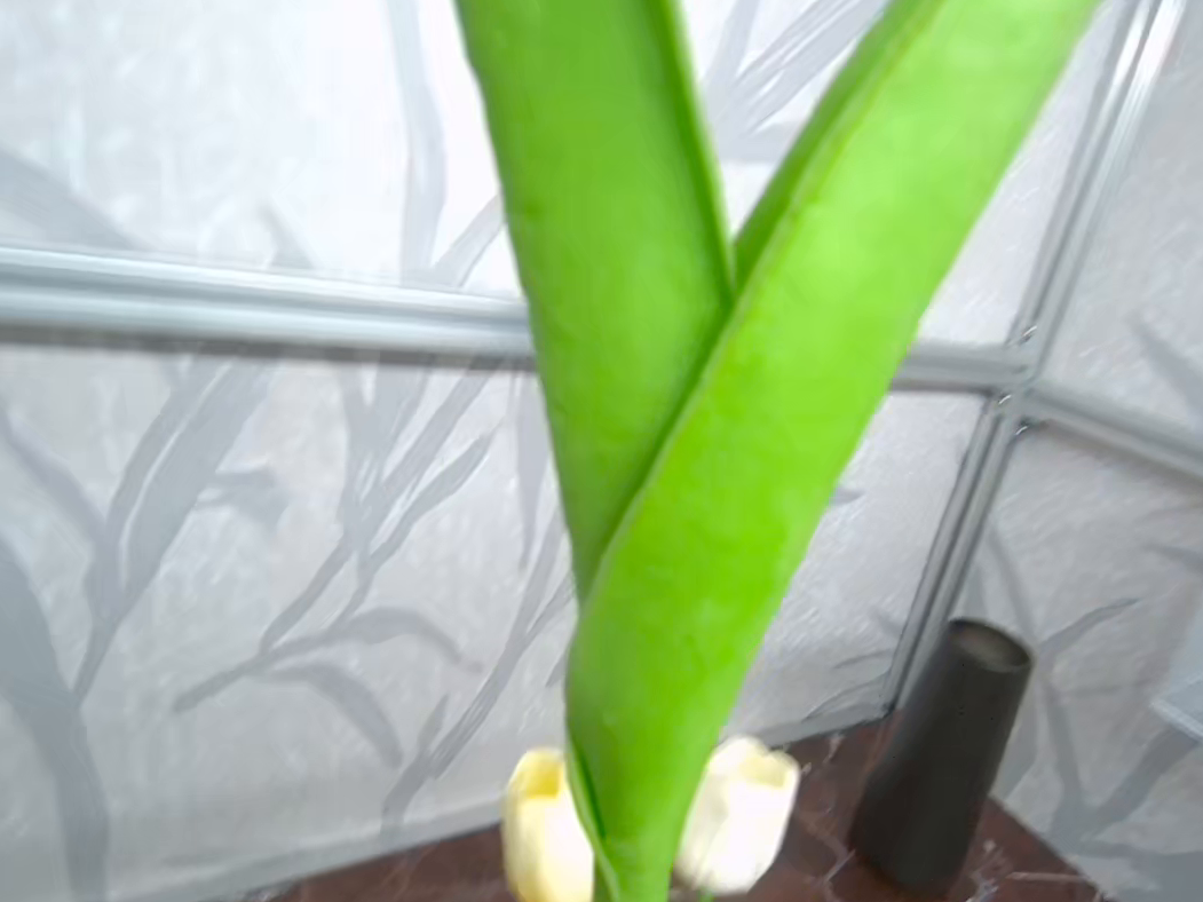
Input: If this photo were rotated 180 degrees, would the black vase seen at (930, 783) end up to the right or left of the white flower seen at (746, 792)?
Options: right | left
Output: left
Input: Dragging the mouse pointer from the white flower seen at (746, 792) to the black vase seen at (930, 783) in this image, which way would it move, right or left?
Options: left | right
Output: right
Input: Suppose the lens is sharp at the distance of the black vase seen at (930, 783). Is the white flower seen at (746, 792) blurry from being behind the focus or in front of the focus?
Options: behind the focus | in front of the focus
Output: in front of the focus
